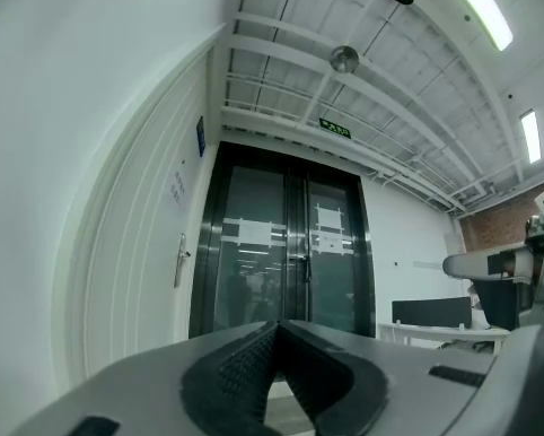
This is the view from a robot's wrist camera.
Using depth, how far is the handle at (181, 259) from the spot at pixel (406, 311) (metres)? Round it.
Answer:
It's about 2.0 m.
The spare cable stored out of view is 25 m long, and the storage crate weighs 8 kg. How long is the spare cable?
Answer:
The spare cable is 25 m long.
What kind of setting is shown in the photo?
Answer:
It is an indoor space with white walls, doors and an exposed white ceiling, like an office or lab.
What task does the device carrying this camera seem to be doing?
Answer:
Possibly approaching a door
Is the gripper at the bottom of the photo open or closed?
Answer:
The gripper looks closed or nearly so, with its fingers meeting at the far end.
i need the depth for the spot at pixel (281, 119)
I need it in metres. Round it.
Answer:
1.5 m, roughly.
